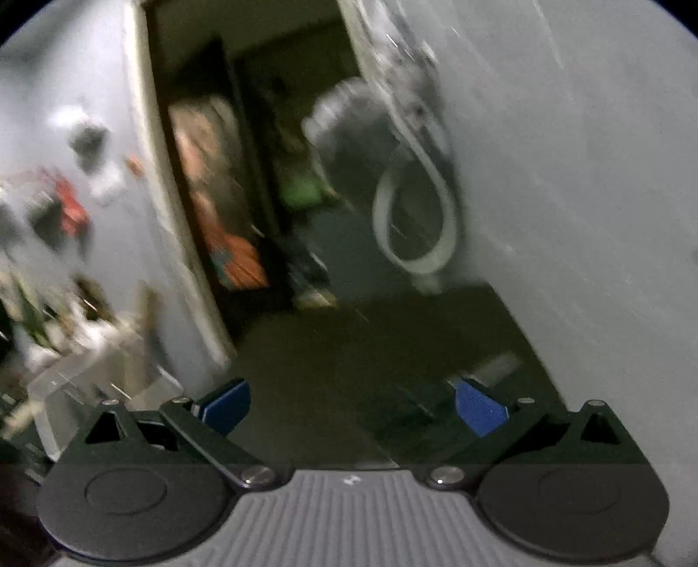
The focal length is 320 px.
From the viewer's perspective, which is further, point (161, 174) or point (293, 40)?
point (293, 40)

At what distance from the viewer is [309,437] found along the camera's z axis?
31.7 centimetres

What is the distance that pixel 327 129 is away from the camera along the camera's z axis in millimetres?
569

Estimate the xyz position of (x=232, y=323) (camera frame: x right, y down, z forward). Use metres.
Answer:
(-0.452, 0.077, 1.147)

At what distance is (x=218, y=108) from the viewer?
1.450 meters

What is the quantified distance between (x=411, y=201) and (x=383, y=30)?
44.0 cm

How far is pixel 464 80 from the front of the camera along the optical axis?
36.4cm

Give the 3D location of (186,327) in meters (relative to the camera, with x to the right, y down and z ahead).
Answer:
(-0.585, 0.088, 1.030)

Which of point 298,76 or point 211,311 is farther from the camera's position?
point 298,76

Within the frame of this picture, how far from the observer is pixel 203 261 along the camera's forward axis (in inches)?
40.62

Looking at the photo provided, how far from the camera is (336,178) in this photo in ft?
2.191

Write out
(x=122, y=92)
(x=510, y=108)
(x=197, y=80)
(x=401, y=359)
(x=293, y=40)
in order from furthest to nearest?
(x=293, y=40)
(x=197, y=80)
(x=122, y=92)
(x=401, y=359)
(x=510, y=108)

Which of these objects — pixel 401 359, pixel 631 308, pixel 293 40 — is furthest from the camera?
pixel 293 40

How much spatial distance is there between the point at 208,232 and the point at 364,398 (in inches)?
70.56

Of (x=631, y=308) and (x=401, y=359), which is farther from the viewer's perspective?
(x=401, y=359)

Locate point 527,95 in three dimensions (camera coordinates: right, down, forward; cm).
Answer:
(15.0, -17.9, 20.7)

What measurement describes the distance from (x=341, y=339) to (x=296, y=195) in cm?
168.4

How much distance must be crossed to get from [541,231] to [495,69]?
178 millimetres

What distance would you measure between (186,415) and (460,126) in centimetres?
58.5

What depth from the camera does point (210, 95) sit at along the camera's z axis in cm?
142.3

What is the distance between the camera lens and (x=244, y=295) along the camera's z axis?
6.159 ft

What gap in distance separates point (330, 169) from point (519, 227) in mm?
437

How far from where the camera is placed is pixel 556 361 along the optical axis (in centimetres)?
28.7
